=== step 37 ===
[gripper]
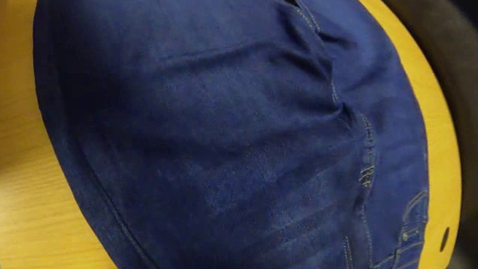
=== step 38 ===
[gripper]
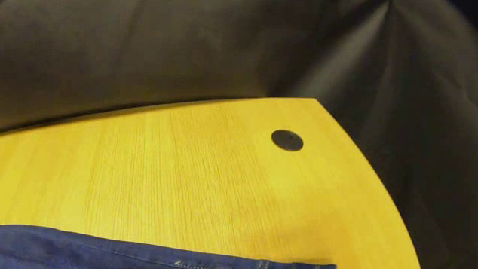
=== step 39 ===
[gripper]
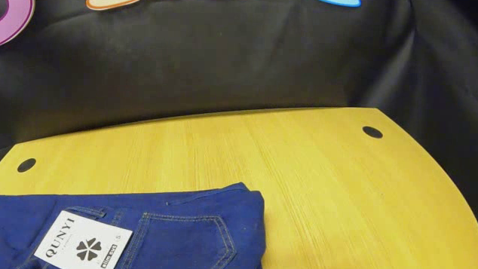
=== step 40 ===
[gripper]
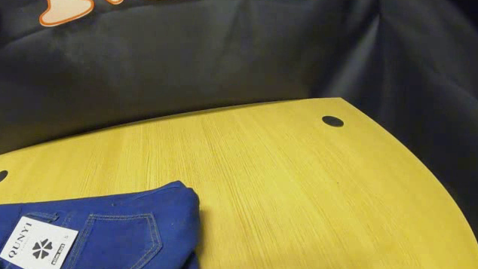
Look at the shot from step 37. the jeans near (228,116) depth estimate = 0.135 meters
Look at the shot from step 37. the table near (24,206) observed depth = 0.087 meters
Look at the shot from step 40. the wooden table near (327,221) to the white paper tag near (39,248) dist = 0.408 meters
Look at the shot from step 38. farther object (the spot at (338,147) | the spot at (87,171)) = The spot at (338,147)
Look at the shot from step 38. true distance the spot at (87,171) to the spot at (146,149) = 0.099 meters
